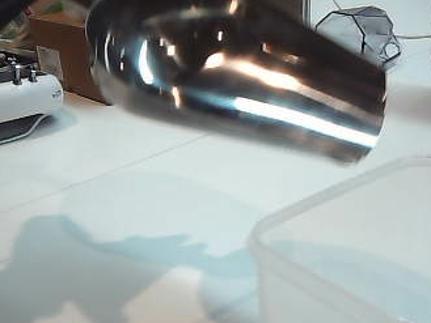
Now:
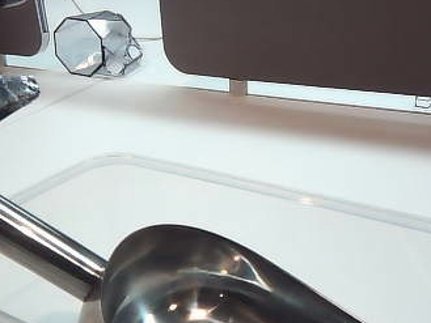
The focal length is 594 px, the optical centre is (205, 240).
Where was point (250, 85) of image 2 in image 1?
out of view
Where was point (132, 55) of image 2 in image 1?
[389, 53]
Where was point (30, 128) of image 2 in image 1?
hidden
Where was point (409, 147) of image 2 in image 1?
out of view
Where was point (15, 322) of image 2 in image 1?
[369, 309]
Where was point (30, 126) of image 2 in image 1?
hidden
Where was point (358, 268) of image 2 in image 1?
out of view
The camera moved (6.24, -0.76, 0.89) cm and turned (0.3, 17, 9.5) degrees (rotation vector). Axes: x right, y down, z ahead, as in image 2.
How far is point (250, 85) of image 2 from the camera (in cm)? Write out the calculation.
Same point in image 1: out of view, so can't triangulate
Estimated depth ≈ 73.9 cm
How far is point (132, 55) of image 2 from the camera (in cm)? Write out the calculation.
Same point in image 1: (389, 53)
Lens distortion: small
Corrected for the turn = (389, 53) rotated by (-0.3, -17, -9.5) degrees = (176, 51)
Shift in x = 176 − 132 = 44 px
Pixels from centre = 176 − 205 = -29 px
Depth = (focal length × move right − pixels from centre × move ahead) / shift = (594 × 6.24 − (-29) × 0.89) / 44 = (3706.56 − (-25.81)) / 44 = 3732.37 / 44 = 84.8 cm
